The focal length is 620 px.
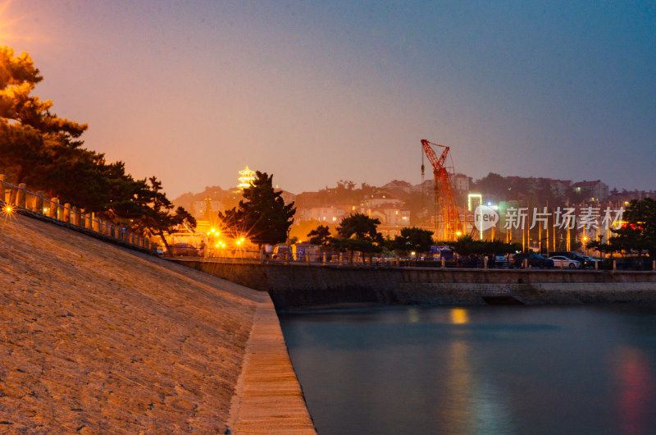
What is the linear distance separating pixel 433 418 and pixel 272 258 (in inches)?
1406

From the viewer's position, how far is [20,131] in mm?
39719

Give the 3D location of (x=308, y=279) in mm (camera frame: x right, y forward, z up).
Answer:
(-1678, 54125, -5392)

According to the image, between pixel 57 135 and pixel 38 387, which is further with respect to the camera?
pixel 57 135

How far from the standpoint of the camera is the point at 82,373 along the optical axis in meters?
9.77

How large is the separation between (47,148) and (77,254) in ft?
77.7

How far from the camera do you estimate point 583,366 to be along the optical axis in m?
33.5

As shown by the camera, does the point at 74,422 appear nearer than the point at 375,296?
Yes

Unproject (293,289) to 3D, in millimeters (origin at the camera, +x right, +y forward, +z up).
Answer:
(-2854, 52125, -6018)

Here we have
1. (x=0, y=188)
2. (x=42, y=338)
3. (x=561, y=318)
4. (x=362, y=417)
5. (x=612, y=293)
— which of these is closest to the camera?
(x=42, y=338)

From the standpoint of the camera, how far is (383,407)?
2331 centimetres

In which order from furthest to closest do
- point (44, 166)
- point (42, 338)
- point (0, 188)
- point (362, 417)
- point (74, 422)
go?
point (44, 166) → point (0, 188) → point (362, 417) → point (42, 338) → point (74, 422)

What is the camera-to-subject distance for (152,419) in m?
9.14

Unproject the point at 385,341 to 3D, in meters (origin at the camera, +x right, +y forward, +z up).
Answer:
(3.74, 40.16, -7.97)

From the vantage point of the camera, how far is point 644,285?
69.6 m

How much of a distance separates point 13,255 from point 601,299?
66.0 m

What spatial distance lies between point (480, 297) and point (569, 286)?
34.5ft

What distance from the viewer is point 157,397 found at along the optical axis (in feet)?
34.0

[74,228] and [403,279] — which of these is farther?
[403,279]

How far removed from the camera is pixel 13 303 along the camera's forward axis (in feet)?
39.2

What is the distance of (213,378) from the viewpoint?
13164 mm

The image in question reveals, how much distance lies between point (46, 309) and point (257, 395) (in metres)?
4.64

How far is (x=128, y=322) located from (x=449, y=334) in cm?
3330
